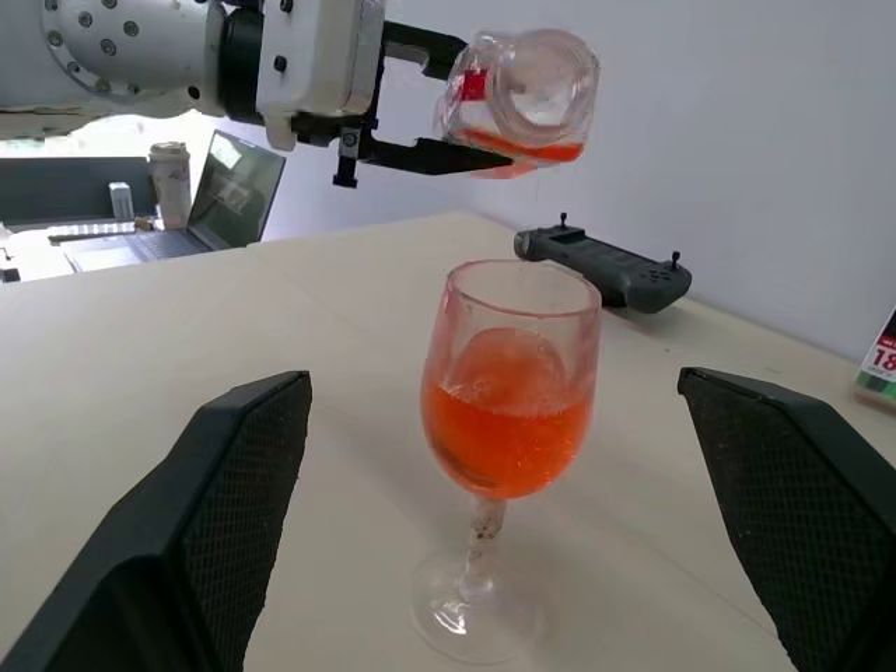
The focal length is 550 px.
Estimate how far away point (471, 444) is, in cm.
21.6
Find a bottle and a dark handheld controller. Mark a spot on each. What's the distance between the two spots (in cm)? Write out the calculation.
Bottle: pixel (520, 98), depth: about 23.6 cm
Dark handheld controller: pixel (602, 266), depth: about 61.3 cm
Offset in the image plane: about 14.7 cm
Depth offset = 61.3 - 23.6 = 37.7 cm
Straight-line distance = sqrt(offset in the image plane^2 + depth offset^2) = sqrt(14.7^2 + 37.7^2) = 40.5 cm
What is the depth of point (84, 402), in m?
0.400
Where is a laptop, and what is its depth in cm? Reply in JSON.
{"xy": [238, 175], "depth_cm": 106.2}
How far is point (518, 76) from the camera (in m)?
0.232
